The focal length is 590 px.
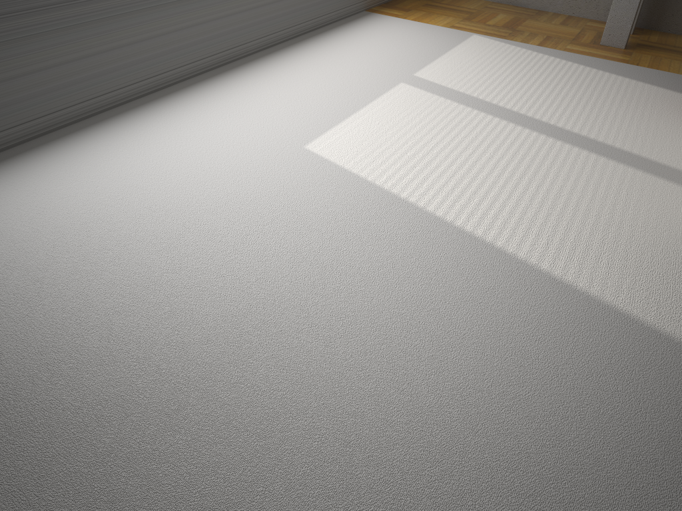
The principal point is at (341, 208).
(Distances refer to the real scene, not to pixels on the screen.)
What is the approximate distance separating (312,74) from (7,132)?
6.18 ft

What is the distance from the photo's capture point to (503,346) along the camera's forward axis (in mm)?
1853

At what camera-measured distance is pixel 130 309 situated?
74.1 inches

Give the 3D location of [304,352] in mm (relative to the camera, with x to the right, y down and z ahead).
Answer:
(-111, 434, 1775)

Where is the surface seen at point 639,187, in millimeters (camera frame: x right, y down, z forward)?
(1439, -99, 2836)

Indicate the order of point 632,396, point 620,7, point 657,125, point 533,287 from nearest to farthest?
point 632,396 → point 533,287 → point 657,125 → point 620,7

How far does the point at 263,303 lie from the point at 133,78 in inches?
75.0

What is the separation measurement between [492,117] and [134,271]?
2283mm

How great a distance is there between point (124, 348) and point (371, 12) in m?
4.46

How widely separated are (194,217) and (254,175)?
42cm

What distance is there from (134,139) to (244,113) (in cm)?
63

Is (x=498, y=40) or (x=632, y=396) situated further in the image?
(x=498, y=40)

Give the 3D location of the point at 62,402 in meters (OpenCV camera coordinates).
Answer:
(-0.74, 0.52, 1.56)

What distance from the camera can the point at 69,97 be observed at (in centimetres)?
294

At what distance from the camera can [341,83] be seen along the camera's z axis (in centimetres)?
379

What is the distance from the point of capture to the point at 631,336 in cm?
193

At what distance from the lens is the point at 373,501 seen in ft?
4.55

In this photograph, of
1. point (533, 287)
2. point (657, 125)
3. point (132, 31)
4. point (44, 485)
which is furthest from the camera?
point (657, 125)

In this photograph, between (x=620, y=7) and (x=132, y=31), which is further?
(x=620, y=7)

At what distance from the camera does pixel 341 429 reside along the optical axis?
61.0 inches

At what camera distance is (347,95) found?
3618mm

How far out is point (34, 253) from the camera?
209 cm

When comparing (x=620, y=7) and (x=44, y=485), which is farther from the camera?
(x=620, y=7)
